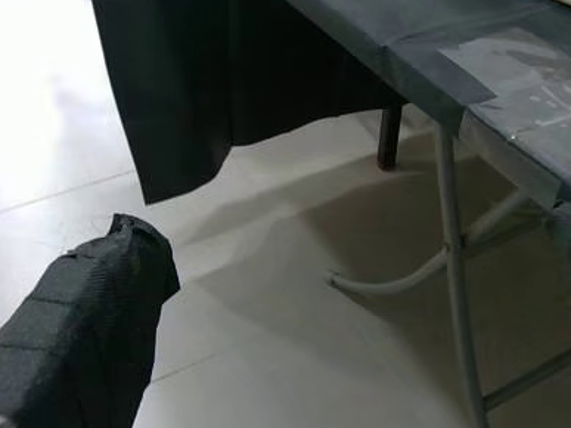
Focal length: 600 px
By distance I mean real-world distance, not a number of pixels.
The Euclidean distance from point (524, 70) to point (402, 372) measures 29.5 inches.
In this image, the depth of point (524, 70) is roughly 11.0 inches.
Point (402, 372) sits 37.6 inches from the camera.
Comparing point (528, 114) and point (242, 363), the more distant object is point (242, 363).
The straight-line distance between point (242, 363) and point (120, 67) is 19.5 inches.
